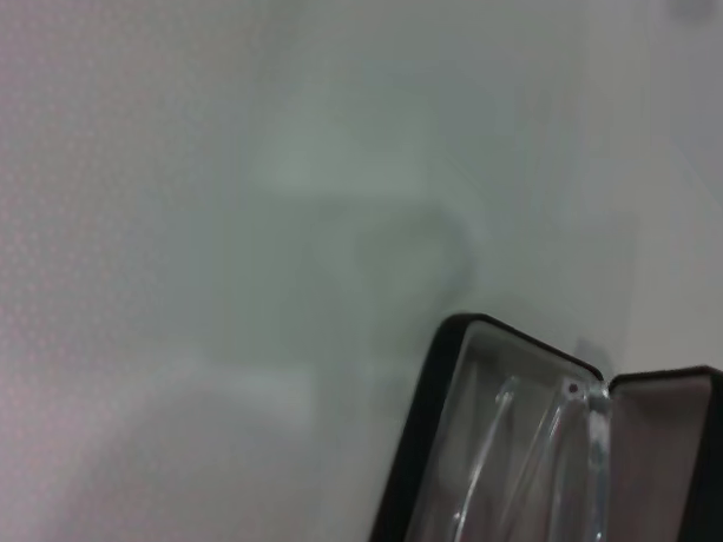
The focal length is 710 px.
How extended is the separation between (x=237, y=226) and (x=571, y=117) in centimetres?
13.4

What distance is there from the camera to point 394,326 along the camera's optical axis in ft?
0.713

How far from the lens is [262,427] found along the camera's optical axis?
0.639 feet

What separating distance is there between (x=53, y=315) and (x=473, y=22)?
0.156 m

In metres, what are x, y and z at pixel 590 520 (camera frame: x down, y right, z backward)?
(0.079, 0.072, -0.226)

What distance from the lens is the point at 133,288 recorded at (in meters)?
0.178

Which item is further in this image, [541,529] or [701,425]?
[541,529]

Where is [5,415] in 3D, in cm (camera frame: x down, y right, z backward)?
(3.2, -8.0, -16.3)

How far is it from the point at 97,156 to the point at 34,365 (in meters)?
0.051

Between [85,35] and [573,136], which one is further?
[573,136]

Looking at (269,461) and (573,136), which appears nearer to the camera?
(269,461)

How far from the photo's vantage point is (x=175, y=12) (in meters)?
0.184

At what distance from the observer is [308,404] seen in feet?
0.662

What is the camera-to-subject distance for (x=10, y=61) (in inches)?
6.48

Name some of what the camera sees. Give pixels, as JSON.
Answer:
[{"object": "black glasses case", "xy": [440, 457]}, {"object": "clear glasses", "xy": [523, 462]}]

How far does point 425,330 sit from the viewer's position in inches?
8.78

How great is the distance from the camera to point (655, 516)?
0.625 feet

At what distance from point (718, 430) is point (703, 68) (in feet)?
0.585
